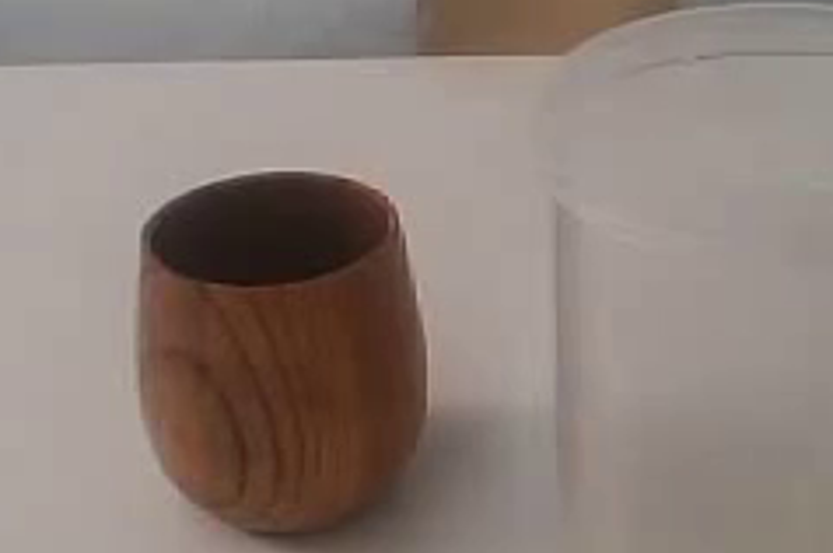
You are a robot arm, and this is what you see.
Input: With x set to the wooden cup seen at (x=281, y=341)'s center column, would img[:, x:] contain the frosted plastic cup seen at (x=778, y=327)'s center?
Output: Yes.
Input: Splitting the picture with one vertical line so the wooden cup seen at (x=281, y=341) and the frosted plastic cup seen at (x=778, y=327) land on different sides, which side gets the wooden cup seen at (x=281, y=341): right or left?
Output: Left.
